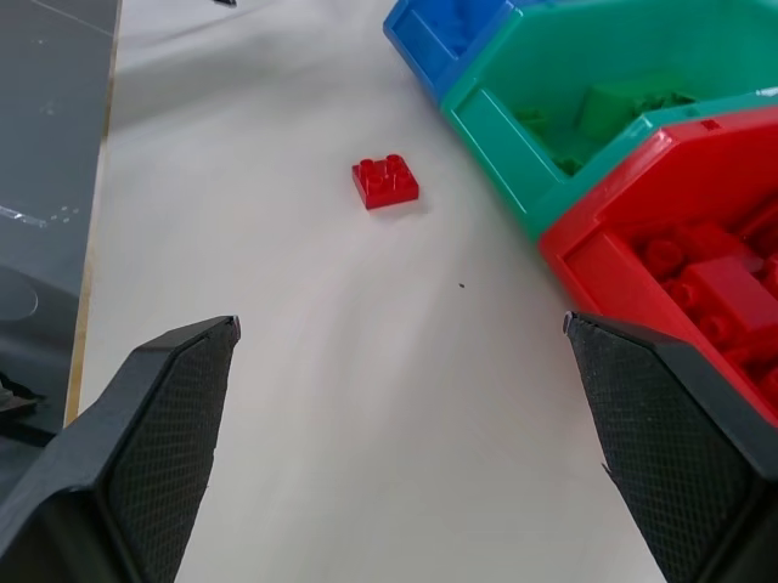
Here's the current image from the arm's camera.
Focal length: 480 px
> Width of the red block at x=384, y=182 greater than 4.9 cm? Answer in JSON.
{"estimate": false}
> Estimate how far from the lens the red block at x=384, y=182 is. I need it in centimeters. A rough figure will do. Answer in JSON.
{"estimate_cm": 28}
